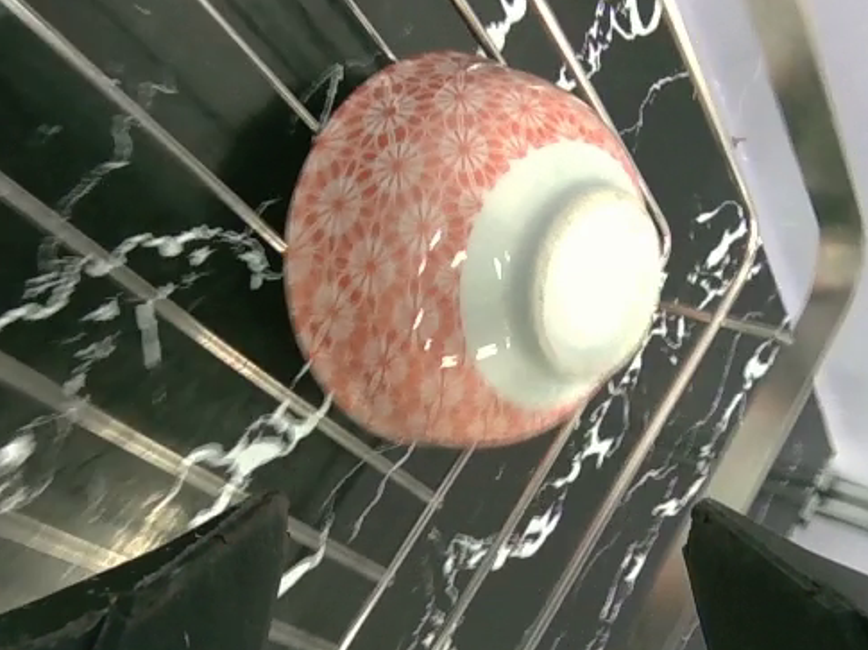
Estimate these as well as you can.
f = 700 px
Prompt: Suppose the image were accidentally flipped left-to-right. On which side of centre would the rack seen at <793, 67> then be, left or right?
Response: Left.

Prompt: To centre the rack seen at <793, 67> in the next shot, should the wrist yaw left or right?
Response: Right.

